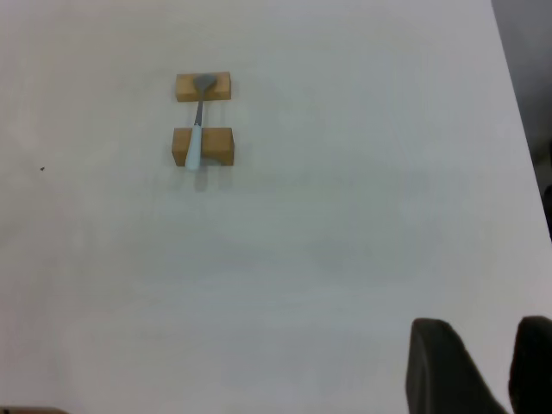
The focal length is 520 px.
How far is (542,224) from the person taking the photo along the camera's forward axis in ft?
1.72

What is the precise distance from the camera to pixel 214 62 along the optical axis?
63.3 cm

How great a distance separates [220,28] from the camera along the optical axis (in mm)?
662

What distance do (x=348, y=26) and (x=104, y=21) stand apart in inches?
12.09

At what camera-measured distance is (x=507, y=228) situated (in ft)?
1.71

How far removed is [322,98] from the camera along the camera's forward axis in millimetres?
604

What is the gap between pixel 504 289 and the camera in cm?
49.0

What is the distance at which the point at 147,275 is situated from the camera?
499mm

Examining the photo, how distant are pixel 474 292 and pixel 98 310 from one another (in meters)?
0.35

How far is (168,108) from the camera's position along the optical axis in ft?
1.97

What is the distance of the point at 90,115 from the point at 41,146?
0.204 ft

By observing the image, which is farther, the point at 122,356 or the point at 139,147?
the point at 139,147

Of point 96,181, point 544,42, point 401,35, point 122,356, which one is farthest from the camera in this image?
point 544,42

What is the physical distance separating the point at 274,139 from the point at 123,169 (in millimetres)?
165

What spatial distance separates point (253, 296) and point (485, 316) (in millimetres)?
211

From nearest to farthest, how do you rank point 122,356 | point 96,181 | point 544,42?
point 122,356 → point 96,181 → point 544,42

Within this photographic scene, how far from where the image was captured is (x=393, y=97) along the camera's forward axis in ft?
1.99

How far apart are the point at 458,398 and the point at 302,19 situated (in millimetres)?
643

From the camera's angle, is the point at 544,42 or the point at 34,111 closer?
the point at 34,111

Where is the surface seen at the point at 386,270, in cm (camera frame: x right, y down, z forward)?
(11.0, 5.6, 50.0)

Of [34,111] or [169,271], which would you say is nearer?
[169,271]

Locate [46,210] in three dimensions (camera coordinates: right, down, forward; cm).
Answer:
(-22.8, -0.1, 53.5)

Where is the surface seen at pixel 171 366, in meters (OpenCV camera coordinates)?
(-0.087, 0.135, 0.458)
